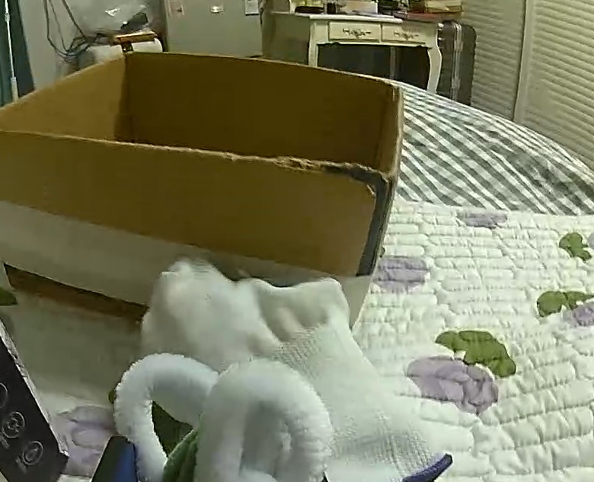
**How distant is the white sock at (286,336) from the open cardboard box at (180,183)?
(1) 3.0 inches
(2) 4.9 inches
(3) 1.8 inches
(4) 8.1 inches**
(1) 3.0 inches

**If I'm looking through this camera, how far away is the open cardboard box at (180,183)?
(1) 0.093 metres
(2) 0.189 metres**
(2) 0.189 metres

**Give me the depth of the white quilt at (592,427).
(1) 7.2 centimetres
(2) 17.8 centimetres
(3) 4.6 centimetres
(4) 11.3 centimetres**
(2) 17.8 centimetres

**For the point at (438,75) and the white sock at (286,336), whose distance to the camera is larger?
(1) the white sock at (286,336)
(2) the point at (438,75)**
(2) the point at (438,75)

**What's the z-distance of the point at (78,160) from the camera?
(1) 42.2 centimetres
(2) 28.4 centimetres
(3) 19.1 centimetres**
(3) 19.1 centimetres

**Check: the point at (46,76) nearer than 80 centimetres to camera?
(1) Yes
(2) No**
(2) No

